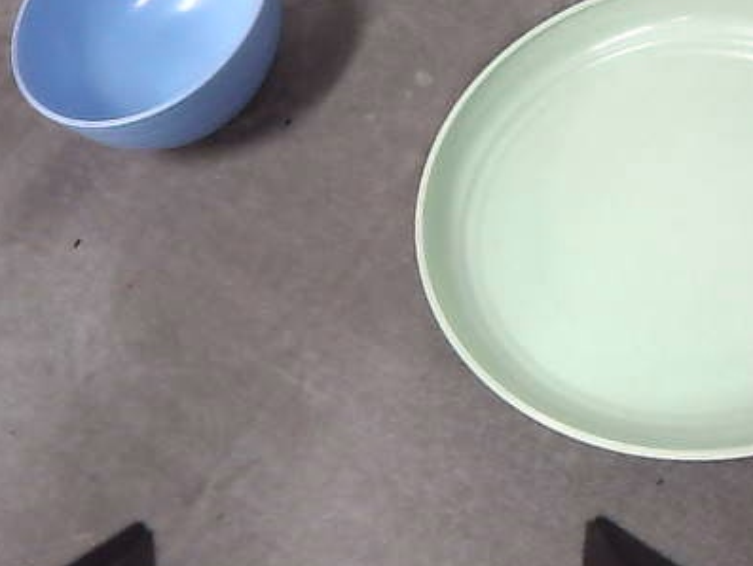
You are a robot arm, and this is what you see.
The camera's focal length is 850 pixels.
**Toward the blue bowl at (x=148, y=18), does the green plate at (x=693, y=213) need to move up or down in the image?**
up

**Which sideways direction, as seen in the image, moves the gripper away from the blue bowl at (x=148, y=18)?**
right

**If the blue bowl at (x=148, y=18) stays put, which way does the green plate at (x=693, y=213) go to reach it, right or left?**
left

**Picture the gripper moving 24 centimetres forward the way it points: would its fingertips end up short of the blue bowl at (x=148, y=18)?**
Yep

